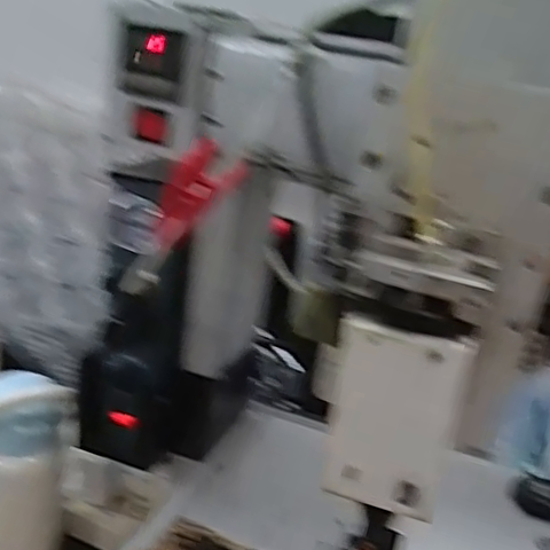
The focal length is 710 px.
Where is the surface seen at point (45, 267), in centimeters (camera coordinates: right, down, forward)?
(-23.5, -0.8, 71.9)

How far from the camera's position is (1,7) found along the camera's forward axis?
146.2 cm

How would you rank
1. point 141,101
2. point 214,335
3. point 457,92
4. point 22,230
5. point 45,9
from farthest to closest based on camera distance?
point 45,9 → point 22,230 → point 214,335 → point 141,101 → point 457,92

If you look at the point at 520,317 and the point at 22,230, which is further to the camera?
the point at 22,230

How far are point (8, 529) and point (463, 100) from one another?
52.9cm

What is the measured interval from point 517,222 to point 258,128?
0.187m

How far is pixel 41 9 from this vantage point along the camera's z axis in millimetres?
1508

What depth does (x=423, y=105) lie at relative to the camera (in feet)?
1.237

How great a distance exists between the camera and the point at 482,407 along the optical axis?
85.2 centimetres

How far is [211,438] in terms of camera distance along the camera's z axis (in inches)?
23.47

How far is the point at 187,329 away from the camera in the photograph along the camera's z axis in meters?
0.558

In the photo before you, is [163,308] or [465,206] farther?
[163,308]

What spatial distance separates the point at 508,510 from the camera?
55.4cm

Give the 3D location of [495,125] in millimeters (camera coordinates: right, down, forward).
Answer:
(113, -76, 366)

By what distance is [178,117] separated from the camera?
50.5cm

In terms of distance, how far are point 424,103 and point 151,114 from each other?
21.5 centimetres

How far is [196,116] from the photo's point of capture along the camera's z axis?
500 mm

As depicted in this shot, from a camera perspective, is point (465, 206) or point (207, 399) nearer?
point (465, 206)

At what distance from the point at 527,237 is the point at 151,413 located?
0.330 meters

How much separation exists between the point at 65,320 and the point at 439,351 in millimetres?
476

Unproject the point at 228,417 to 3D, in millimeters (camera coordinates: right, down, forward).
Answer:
(-41, 127, 621)

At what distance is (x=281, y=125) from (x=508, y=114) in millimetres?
155

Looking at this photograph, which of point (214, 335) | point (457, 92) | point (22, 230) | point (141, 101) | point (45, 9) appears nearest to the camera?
point (457, 92)
